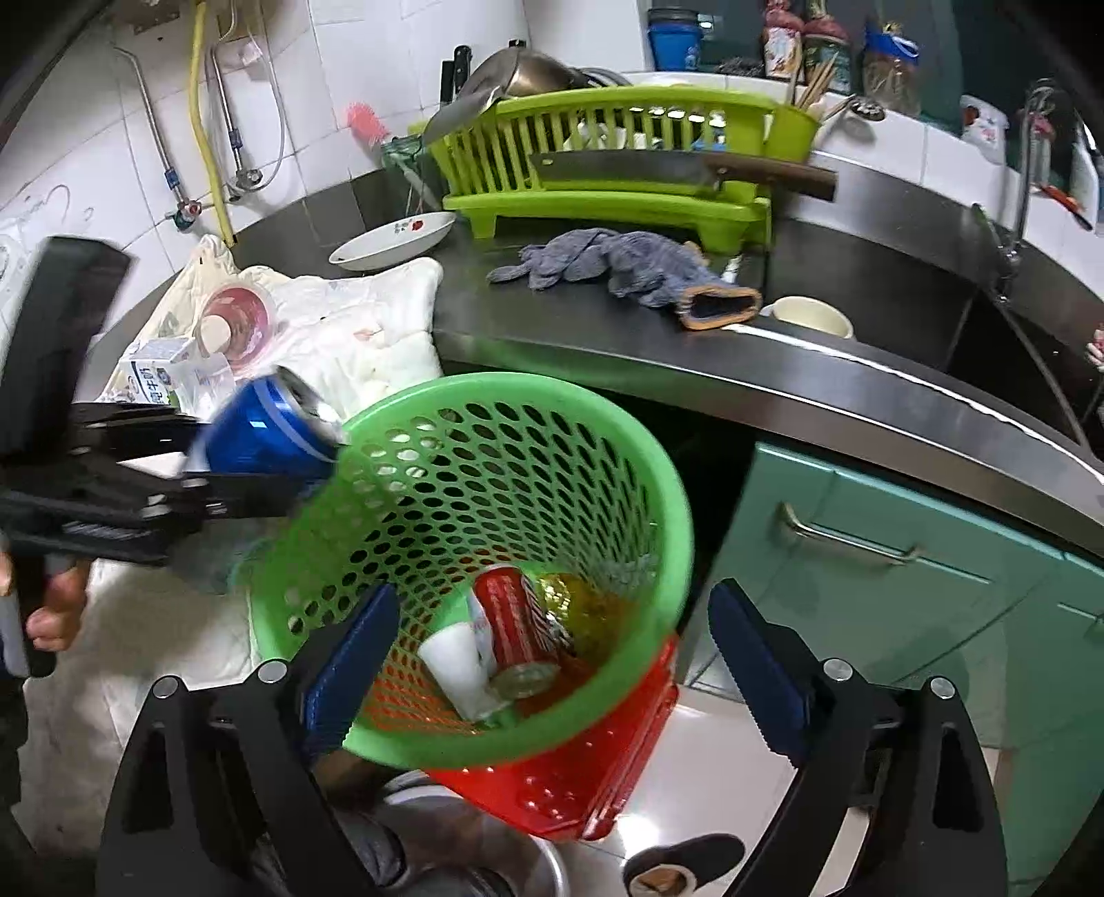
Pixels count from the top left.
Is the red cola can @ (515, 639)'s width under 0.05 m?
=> No.
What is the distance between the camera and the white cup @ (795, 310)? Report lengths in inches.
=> Approximately 11.5 in.
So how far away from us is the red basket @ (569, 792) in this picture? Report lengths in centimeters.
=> Approximately 31.7 cm.
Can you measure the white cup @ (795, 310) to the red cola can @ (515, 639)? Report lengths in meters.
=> Approximately 0.359 m.
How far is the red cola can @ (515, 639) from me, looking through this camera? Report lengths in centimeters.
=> Approximately 32.7 cm.
